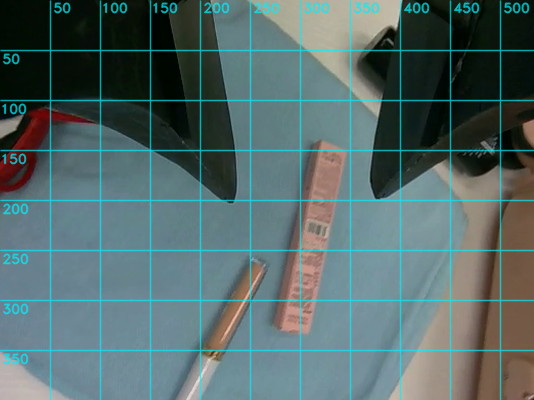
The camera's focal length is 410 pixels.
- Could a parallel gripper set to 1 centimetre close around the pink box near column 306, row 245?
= No.
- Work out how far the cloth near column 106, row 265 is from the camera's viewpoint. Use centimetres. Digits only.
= 23.3
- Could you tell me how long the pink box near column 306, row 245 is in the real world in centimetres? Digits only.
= 12.8
